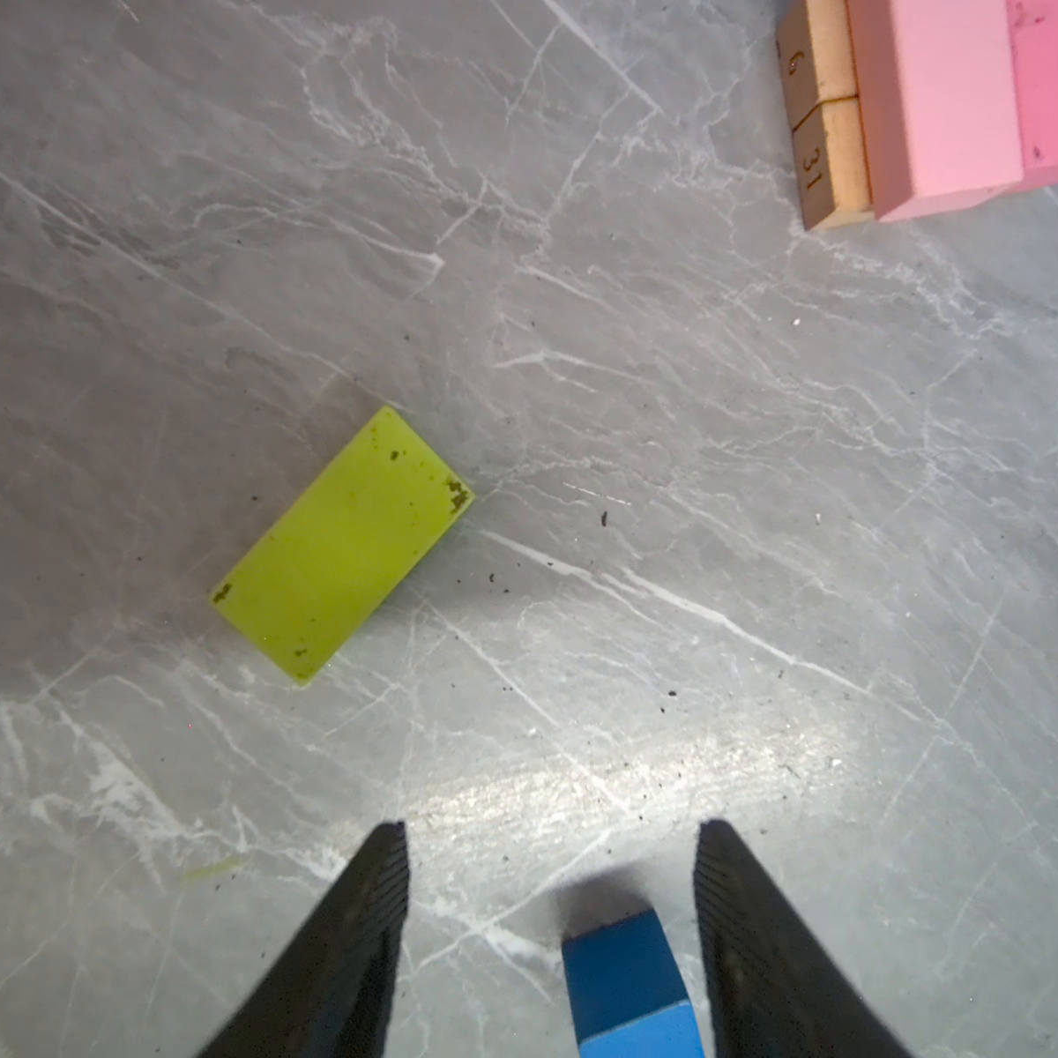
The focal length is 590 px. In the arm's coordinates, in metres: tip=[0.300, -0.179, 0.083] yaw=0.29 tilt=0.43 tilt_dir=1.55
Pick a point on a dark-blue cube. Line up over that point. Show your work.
Dark-blue cube: at (630, 1004)
Going straight down, the gripper lands at: (512, 701)
Offset right in the picture ≈ 0.028 m
Offset up in the picture ≈ -0.068 m
Picture right, in the arm's axes = (cos(yaw), sin(yaw)) = (cos(0.29), sin(0.29)) = (0.958, 0.286)
Picture up, in the arm's axes = (-sin(yaw), cos(yaw)) = (-0.286, 0.958)
Move = offset right × picture right + offset up × picture up = 0.028 × (0.958, 0.286) + (-0.068) × (-0.286, 0.958) = (0.046, -0.057) m
Target = tip + move = (0.300, -0.179) + (0.046, -0.057) = (0.346, -0.236) m
Distance to move = √(0.046² + (-0.057)²) = 0.073 m
Lined up before moving (within 0.02 m)? 0.073 ≥ 0.02, so no
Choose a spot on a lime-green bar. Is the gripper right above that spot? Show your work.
Lime-green bar: at (377, 509)
Going straight down, the gripper lands at: (512, 701)
Offset right in the picture ≈ -0.033 m
Offset up in the picture ≈ 0.051 m
Picture right, in the arm's axes = (cos(yaw), sin(yaw)) = (cos(0.29), sin(0.29)) = (0.958, 0.286)
Picture up, in the arm's axes = (-sin(yaw), cos(yaw)) = (-0.286, 0.958)
Move = offset right × picture right + offset up × picture up = -0.033 × (0.958, 0.286) + 0.051 × (-0.286, 0.958) = (-0.046, 0.039) m
Target = tip + move = (0.300, -0.179) + (-0.046, 0.039) = (0.254, -0.140) m
Distance to move = √((-0.046)² + 0.039²) = 0.060 m
Lined up (within 0.02 m)? 0.060 ≥ 0.02, so no
